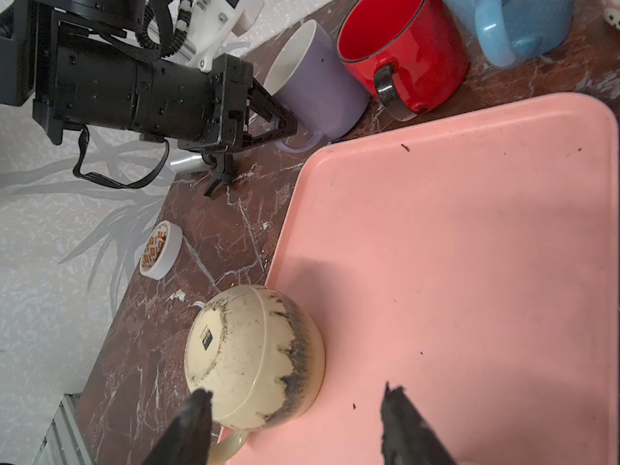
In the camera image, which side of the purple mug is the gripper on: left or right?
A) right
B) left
B
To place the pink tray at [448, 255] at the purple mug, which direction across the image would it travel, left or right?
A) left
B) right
A
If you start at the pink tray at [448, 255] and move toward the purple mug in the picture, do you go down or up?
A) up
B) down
A
